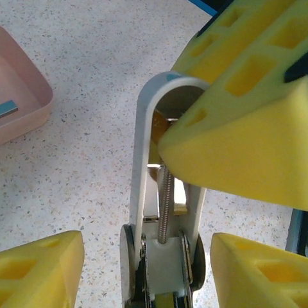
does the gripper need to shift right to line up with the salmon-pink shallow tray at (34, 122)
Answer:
nope
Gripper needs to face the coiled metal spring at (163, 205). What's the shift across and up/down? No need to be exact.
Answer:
right by 1 centimeter, then up by 2 centimeters
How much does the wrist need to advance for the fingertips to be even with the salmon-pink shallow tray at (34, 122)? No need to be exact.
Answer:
18 centimeters
